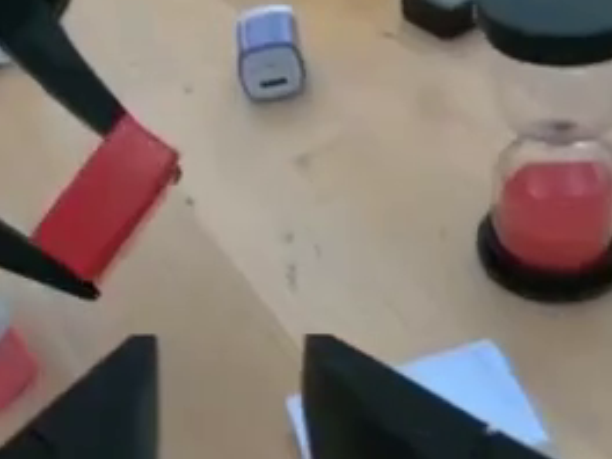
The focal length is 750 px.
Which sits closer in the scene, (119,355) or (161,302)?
(119,355)

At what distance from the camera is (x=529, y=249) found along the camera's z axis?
0.250 metres

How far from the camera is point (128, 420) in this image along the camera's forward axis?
0.075m

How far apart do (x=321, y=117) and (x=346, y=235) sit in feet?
0.250

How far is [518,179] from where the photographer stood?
0.248 meters

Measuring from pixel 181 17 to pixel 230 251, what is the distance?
19.8cm

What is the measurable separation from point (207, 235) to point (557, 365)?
0.133m

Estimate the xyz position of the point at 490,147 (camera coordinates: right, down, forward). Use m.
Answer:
(0.070, -0.032, 0.316)

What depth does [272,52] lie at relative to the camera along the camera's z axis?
0.343m

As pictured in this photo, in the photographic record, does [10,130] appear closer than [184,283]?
No

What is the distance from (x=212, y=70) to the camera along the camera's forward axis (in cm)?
38.8

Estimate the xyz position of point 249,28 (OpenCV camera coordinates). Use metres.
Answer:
(-0.027, -0.093, 0.352)

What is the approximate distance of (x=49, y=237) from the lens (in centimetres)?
16.7

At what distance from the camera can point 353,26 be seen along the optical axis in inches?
15.59

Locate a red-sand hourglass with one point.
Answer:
(562, 117)

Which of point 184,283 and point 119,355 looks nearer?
point 119,355

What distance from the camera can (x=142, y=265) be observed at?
0.295 metres

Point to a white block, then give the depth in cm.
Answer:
(483, 383), 22.2 cm

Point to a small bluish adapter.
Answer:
(267, 54)

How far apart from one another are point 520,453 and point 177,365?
196mm
